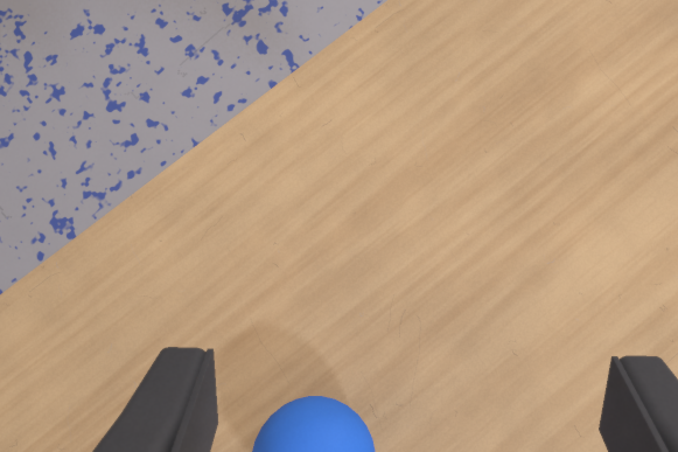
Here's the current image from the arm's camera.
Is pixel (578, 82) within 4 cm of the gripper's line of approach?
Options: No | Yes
No

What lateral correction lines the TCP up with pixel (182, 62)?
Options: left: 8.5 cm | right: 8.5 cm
left: 8.5 cm

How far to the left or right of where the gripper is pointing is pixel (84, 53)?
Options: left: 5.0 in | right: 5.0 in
left: 5.0 in

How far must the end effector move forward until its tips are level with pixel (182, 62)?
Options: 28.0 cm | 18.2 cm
18.2 cm

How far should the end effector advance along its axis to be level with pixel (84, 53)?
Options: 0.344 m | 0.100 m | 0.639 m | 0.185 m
0.185 m

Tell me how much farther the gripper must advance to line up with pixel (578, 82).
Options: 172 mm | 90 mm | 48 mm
172 mm

